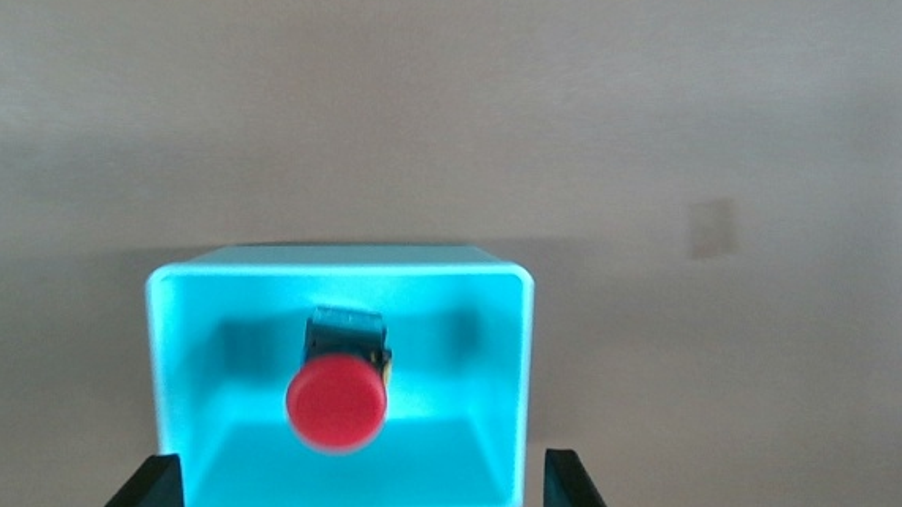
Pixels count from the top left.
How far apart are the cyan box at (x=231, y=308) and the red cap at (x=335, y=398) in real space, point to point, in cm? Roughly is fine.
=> 10 cm.
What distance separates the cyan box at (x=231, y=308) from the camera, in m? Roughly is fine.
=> 0.31 m.
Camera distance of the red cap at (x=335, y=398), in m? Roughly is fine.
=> 0.23 m.
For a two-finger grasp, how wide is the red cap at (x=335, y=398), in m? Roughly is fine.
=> 0.04 m.
